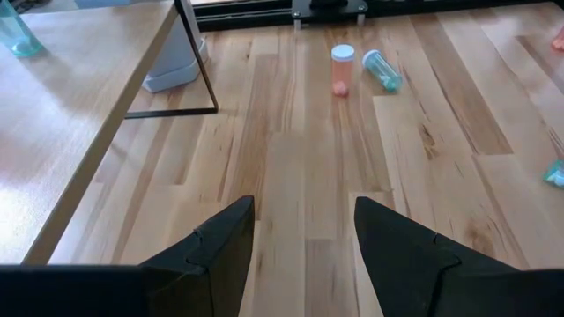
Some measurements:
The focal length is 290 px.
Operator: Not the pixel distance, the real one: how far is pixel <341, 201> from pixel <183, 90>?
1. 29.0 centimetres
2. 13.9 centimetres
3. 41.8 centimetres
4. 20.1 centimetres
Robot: 1. 29.0 centimetres
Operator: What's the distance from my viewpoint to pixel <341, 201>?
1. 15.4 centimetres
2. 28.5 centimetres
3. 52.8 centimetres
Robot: 2. 28.5 centimetres
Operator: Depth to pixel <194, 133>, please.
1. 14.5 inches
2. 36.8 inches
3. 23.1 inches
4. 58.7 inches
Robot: 1. 14.5 inches
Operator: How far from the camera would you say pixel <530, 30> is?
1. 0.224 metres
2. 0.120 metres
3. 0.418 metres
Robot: 3. 0.418 metres
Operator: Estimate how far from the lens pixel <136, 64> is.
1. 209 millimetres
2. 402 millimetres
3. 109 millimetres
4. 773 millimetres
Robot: 1. 209 millimetres
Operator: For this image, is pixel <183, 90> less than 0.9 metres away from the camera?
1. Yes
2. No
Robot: 1. Yes
